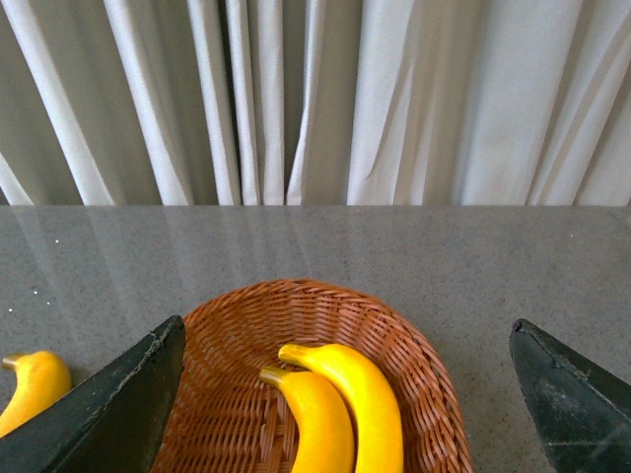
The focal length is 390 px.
### Quick one: lateral offset from the jaws to the yellow banana at (365, 388)? Roughly is fine.
Probably 3 centimeters to the right.

### Quick one: lateral offset from the jaws to the wicker basket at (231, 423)? Roughly is fine.
Probably 8 centimeters to the left.

### What forward advance puts the fingertips level with the wicker basket? Roughly is fine.
That'd be 13 centimeters.

### How much higher or lower than the tool line is the wicker basket, as seen by the wrist camera? Roughly is fine.
A correction of 22 centimeters down.

### Based on the wrist camera, what up or down move of the end effector aligns it with the yellow banana at (365, 388)? Roughly is fine.
Looks like 18 centimeters down.

### What's the approach-axis offset to the yellow banana at (365, 388) from the fingertips? Roughly is fine.
That'd be 13 centimeters.

